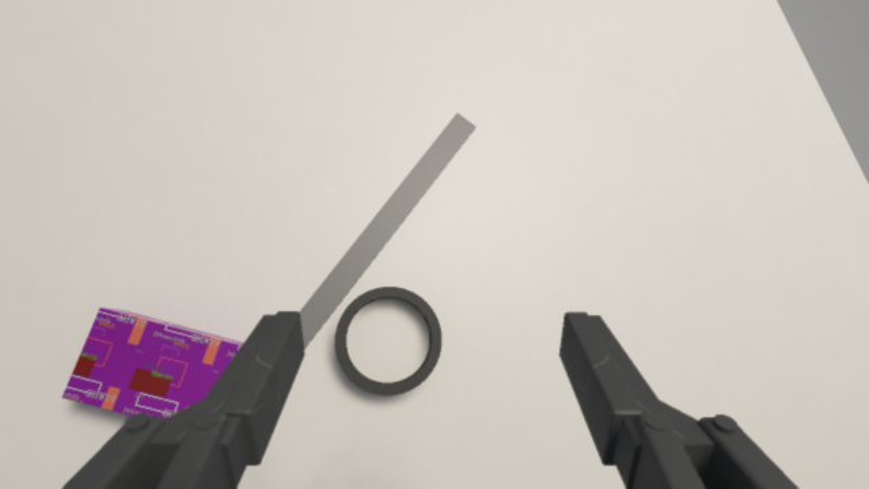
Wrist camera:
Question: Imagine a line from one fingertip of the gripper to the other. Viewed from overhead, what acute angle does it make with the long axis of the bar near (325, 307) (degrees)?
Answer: 54 deg

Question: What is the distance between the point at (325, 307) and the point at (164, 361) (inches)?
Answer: 5 inches

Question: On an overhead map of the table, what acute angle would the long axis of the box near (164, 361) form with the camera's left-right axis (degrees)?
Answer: 15 deg

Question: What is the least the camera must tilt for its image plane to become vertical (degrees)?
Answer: 77 deg

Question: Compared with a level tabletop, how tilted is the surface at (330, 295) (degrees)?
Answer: 0 deg

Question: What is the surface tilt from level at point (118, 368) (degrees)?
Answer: 0 deg

